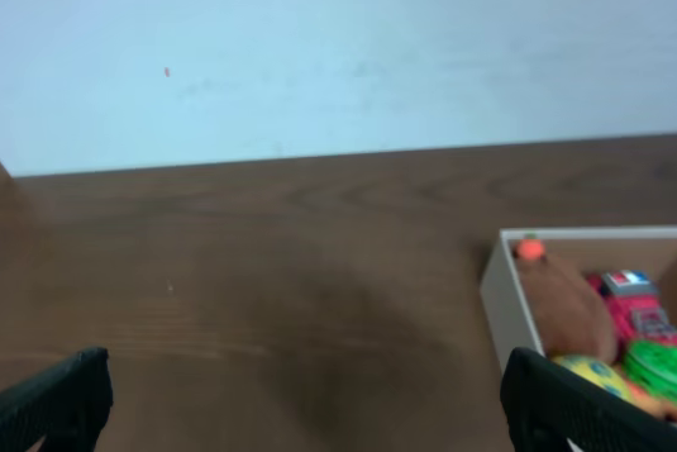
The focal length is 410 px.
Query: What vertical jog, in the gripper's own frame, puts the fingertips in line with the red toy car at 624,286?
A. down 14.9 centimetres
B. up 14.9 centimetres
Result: A
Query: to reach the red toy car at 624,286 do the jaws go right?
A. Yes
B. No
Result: A
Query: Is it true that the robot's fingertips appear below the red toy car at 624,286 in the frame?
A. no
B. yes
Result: B
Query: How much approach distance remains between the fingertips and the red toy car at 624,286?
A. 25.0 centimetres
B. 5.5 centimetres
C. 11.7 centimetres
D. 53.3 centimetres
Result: A
